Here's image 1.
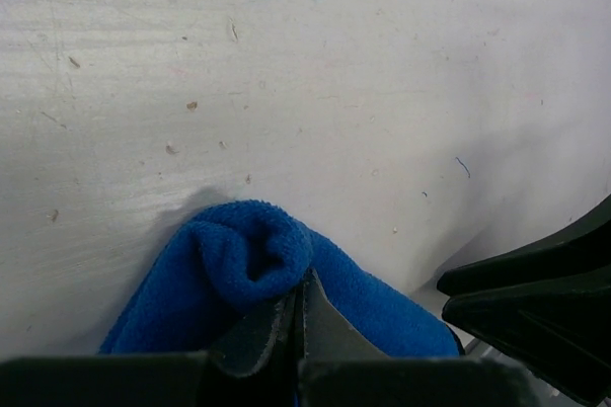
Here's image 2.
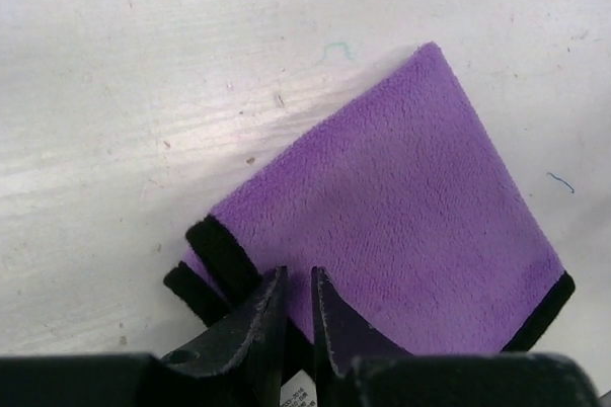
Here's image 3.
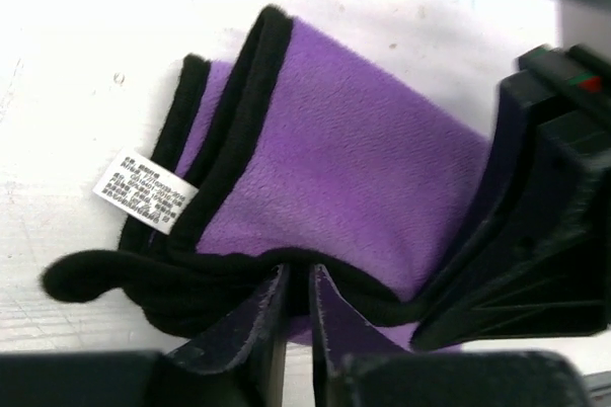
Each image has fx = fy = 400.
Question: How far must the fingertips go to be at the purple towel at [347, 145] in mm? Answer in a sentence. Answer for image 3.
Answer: Measured at the fingertips, my distance to the purple towel at [347, 145] is 58 mm.

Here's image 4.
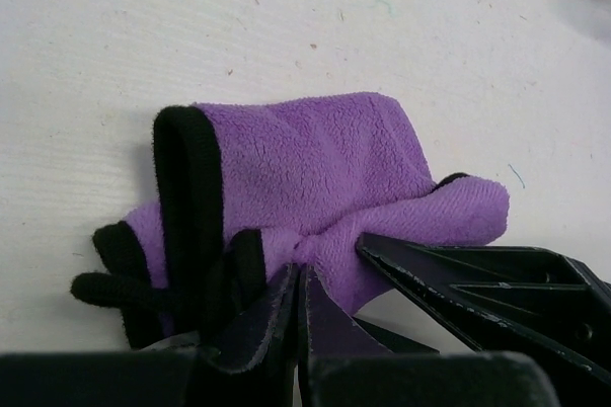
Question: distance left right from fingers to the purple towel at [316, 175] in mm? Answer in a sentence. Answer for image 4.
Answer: With respect to the gripper tips, the lateral displacement of the purple towel at [316, 175] is 6 mm to the right.

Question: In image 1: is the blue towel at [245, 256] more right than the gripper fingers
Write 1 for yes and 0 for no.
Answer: 0

